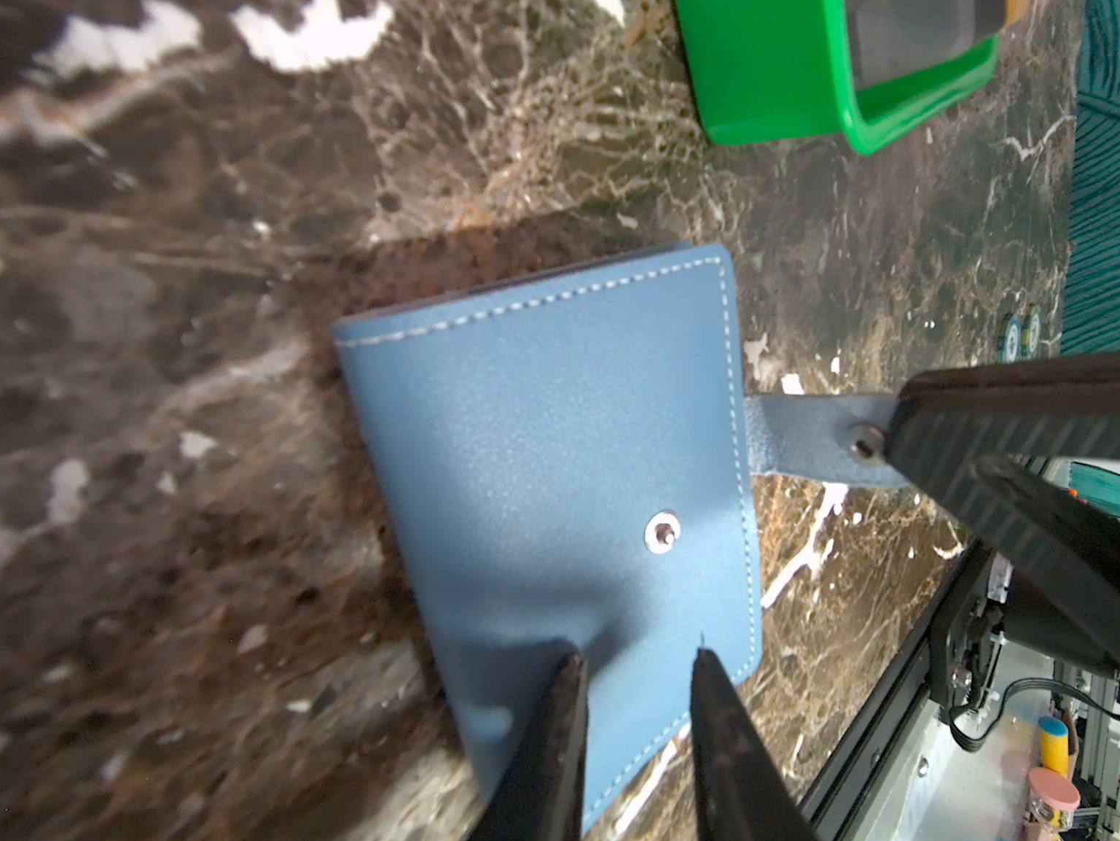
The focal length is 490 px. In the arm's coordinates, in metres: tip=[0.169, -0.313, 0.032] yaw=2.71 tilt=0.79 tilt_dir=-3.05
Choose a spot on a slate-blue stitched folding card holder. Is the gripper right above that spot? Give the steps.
Slate-blue stitched folding card holder: pixel (554, 443)
Where the gripper would land: (610, 666)
Error right in the picture ~ -0.013 m
Error up in the picture ~ 0.045 m
Picture right, in the arm's axes = (cos(yaw), sin(yaw)) = (cos(2.71), sin(2.71)) = (-0.908, 0.418)
Picture up, in the arm's axes = (-sin(yaw), cos(yaw)) = (-0.418, -0.908)
Move = error right * picture right + error up * picture up = -0.013 * (-0.908, 0.418) + 0.045 * (-0.418, -0.908) = (-0.007, -0.046) m
Goal = tip + move = (0.169, -0.313) + (-0.007, -0.046) = (0.162, -0.359) m
Distance to move = sqrt((-0.007)**2 + (-0.046)**2) = 0.047 m
Lined up (within 0.02 m)? 0.047 >= 0.02, so no
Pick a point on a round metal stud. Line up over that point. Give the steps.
Round metal stud: pixel (660, 534)
Where the gripper would land: (610, 666)
Error right in the picture ~ 0.012 m
Error up in the picture ~ 0.024 m
Picture right, in the arm's axes = (cos(yaw), sin(yaw)) = (cos(2.71), sin(2.71)) = (-0.908, 0.418)
Picture up, in the arm's axes = (-sin(yaw), cos(yaw)) = (-0.418, -0.908)
Move = error right * picture right + error up * picture up = 0.012 * (-0.908, 0.418) + 0.024 * (-0.418, -0.908) = (-0.021, -0.017) m
Goal = tip + move = (0.169, -0.313) + (-0.021, -0.017) = (0.148, -0.330) m
Distance to move = sqrt((-0.021)**2 + (-0.017)**2) = 0.027 m
Lined up before the move (within 0.02 m)? 0.027 >= 0.02, so no
